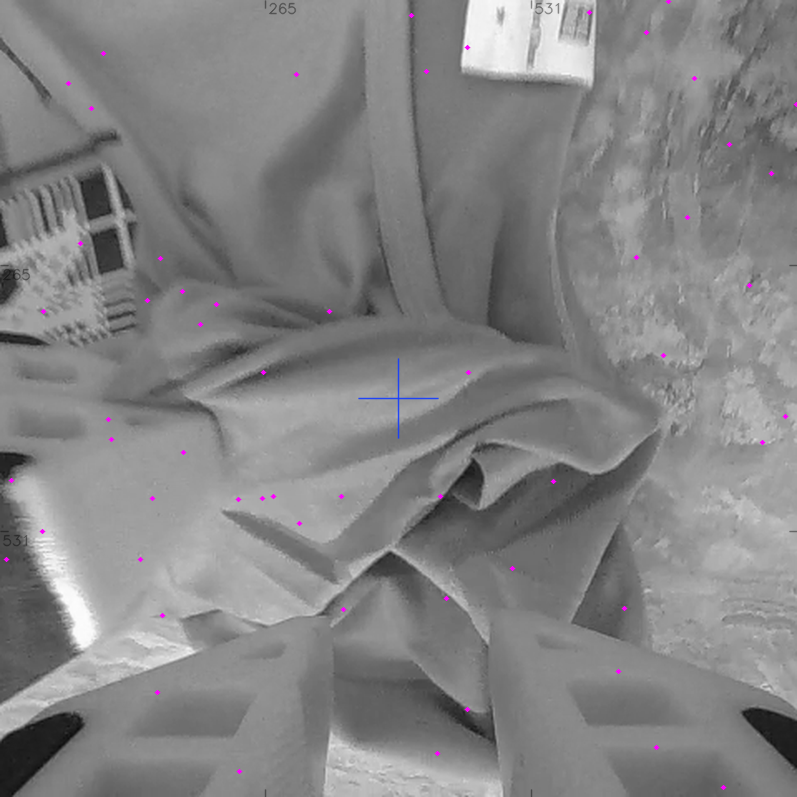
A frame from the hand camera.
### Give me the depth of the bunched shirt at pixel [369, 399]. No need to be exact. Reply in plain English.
The bunched shirt at pixel [369, 399] sits about 117mm away.

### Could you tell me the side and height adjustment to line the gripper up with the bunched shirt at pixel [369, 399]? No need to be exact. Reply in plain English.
Just 7mm to the left and 22mm up.

